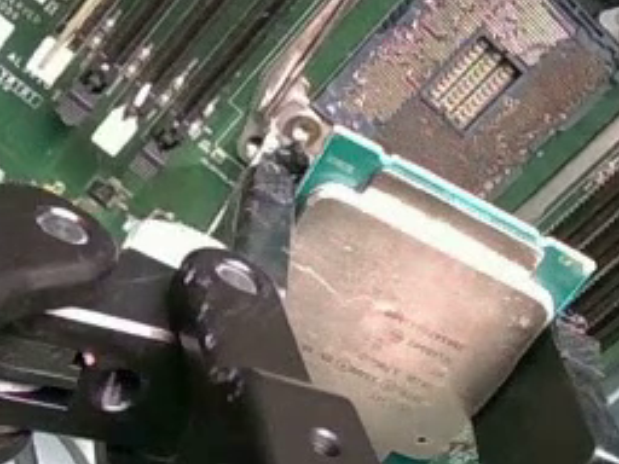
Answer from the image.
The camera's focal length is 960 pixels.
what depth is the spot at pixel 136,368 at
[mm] Roughly 109 mm
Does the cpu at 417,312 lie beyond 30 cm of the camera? No
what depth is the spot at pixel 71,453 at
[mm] Roughly 296 mm
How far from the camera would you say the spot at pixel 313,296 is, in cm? Roughly 14 cm
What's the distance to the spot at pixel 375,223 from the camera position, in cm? Roughly 14 cm
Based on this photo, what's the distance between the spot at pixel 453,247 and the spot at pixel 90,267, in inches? Roughly 2 in
